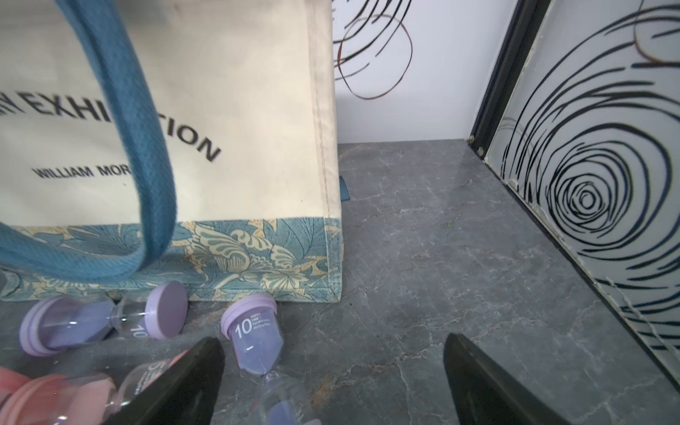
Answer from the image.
What's the sideways direction that gets the gripper in line with the canvas bag at x=239, y=92? Answer: left
In the image, to move the purple hourglass at x=254, y=342 to the canvas bag at x=239, y=92, is the direction down or up? Answer: up
What's the horizontal direction, as seen in this image, that the purple hourglass at x=254, y=342 should be moved to line up with the gripper? Answer: right
